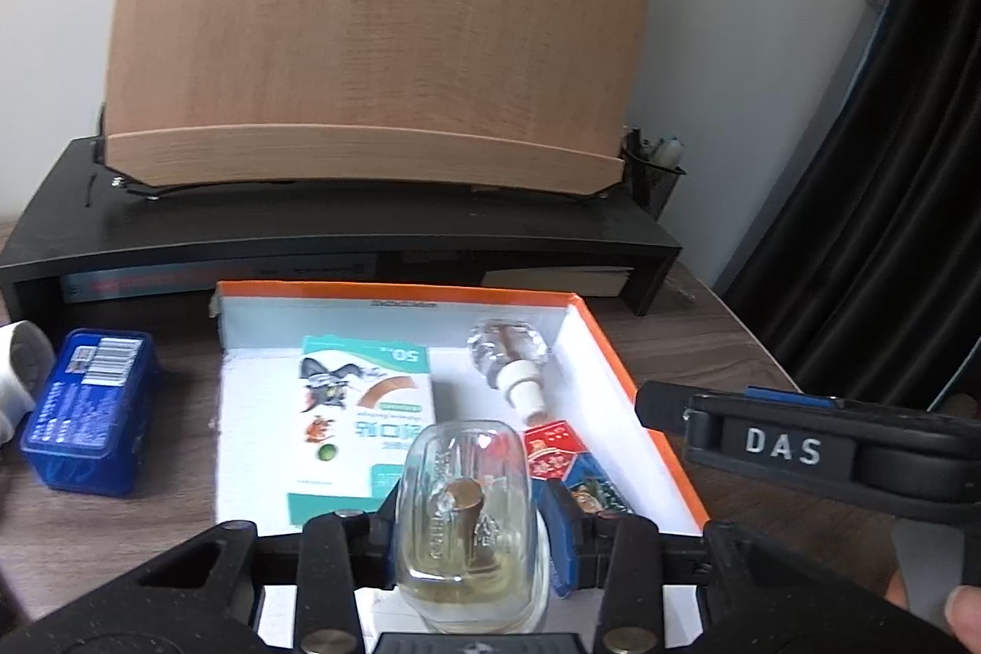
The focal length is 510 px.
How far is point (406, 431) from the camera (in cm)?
24.3
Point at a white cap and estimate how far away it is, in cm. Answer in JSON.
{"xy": [519, 379], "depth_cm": 30.2}
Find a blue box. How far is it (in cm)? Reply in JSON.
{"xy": [81, 438], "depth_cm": 18.4}
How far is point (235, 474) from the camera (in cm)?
23.4
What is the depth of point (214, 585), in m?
0.071
